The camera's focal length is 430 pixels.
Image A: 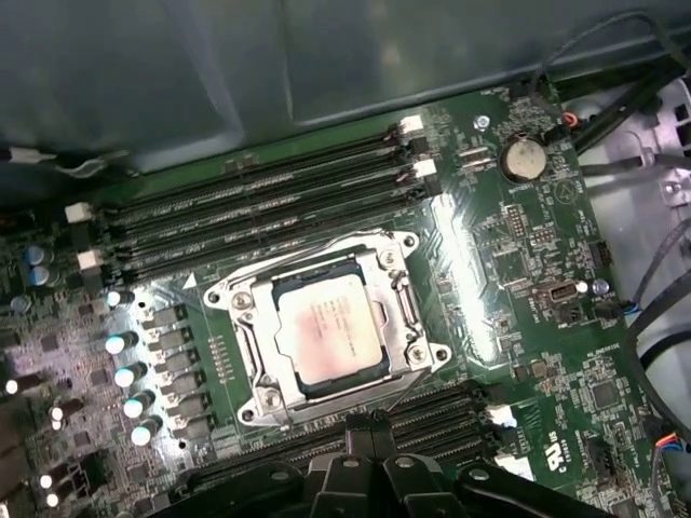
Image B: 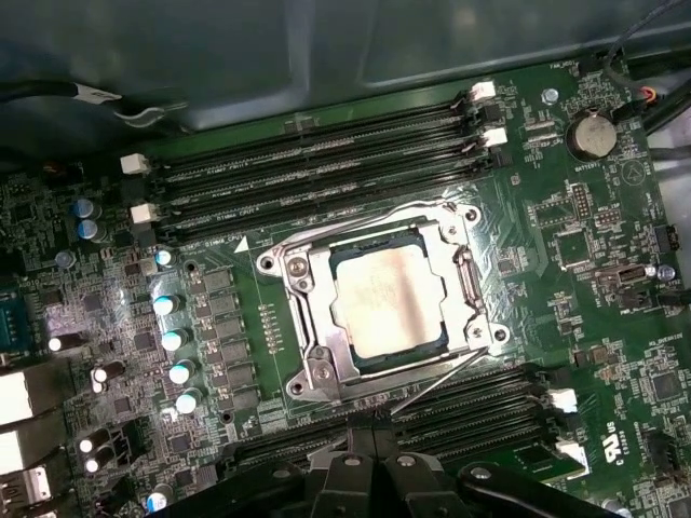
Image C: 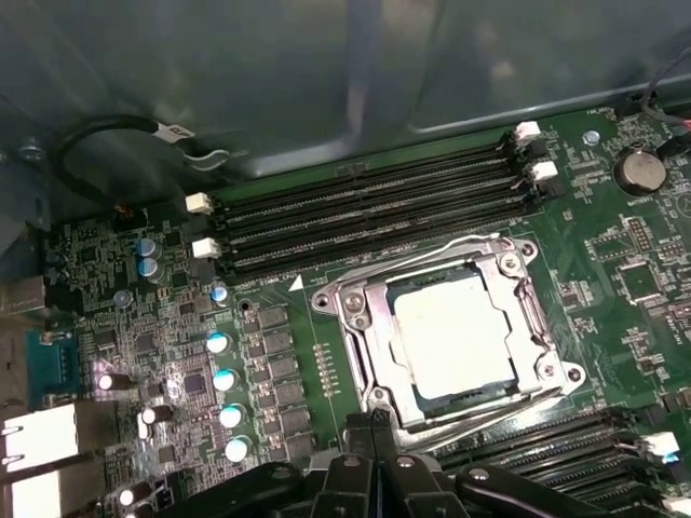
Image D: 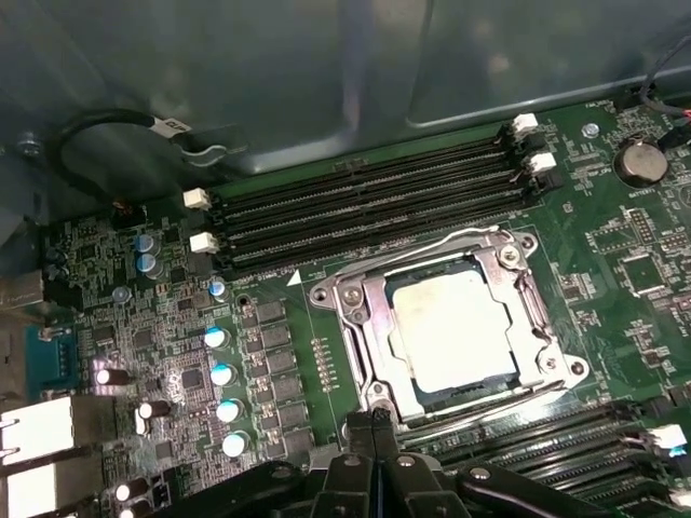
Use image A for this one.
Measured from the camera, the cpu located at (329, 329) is 192 mm away.
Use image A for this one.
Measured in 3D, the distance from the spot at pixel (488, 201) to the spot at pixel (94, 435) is 212 mm.
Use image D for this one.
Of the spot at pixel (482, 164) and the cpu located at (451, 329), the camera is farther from the spot at pixel (482, 164).
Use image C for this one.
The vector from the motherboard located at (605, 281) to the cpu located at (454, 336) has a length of 77 mm.
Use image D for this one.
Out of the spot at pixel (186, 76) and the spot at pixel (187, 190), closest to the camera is the spot at pixel (186, 76).
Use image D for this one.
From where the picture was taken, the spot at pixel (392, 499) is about 99 mm away.
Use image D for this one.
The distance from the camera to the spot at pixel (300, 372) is 173 mm.
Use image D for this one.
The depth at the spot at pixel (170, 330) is 177 mm.
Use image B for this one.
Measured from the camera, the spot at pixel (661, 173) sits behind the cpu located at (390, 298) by 39 mm.
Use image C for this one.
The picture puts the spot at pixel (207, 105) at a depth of 150 mm.
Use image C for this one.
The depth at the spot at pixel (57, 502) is 136 mm.
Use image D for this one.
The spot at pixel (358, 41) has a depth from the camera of 143 mm.
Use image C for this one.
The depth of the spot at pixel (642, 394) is 177 mm.
